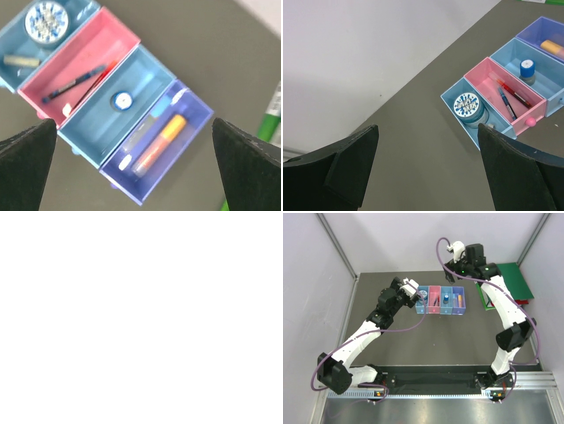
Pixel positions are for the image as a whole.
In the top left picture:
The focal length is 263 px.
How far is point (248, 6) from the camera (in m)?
0.49
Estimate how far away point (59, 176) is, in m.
0.41
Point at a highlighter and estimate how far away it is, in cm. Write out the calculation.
Pixel: (160, 144)
Edges: (135, 173), (183, 117)
Size in pixels = √((183 - 135)² + (173 - 117)²) = 74 px
Real size ≈ 11.8 cm
Distance from the camera = focal length × real size / size in pixels = 263 × 11.8 / 74 = 41.9 cm
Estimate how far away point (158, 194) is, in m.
0.43
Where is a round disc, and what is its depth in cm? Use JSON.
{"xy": [45, 22], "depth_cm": 36.2}
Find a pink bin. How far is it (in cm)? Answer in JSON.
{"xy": [107, 33], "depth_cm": 44.3}
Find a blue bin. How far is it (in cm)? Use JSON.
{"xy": [67, 0], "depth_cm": 41.1}
